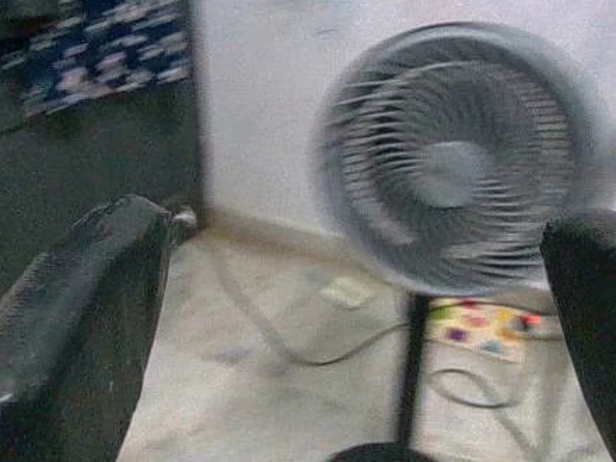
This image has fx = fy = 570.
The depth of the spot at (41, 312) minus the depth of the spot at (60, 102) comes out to -37.6 in.
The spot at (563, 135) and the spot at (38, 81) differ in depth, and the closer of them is the spot at (563, 135).
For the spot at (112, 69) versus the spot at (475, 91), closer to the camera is the spot at (475, 91).
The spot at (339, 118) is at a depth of 20.6 in.
